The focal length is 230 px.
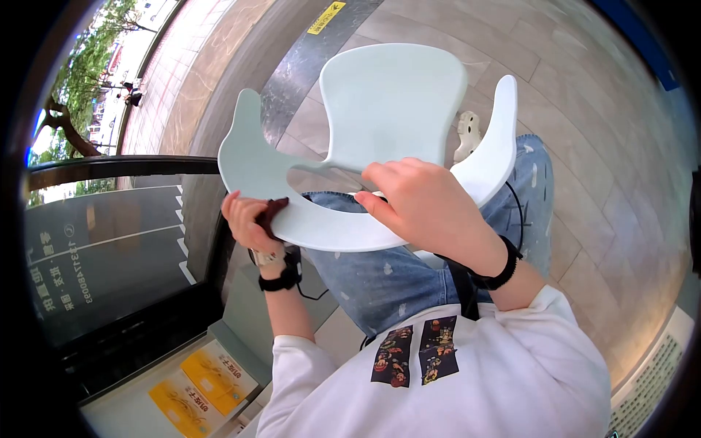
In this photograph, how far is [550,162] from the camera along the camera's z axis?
15.14 inches

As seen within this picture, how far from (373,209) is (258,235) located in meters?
0.148

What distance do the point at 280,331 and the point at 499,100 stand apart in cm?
52.1

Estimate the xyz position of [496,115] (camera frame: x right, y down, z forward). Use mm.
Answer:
(186, -155, 255)

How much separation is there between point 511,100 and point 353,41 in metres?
1.117

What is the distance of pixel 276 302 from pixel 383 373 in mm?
209

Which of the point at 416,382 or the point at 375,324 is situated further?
the point at 375,324

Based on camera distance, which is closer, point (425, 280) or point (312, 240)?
point (312, 240)

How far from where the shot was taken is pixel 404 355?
0.260 metres

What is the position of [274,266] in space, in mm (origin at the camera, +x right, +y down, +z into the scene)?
(-145, 66, 325)

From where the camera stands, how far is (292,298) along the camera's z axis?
0.347 metres

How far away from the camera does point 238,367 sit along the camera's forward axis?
783 millimetres

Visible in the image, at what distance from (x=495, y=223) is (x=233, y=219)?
468mm

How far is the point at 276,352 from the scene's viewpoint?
32.2 centimetres

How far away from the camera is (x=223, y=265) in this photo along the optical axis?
4.690 ft

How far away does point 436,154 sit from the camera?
48.0 centimetres

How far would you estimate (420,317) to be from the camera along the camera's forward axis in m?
0.386

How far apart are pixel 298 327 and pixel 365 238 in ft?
0.760

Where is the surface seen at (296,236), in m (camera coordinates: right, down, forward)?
(-0.083, 0.015, 0.256)

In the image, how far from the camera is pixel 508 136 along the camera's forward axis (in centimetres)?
21.7
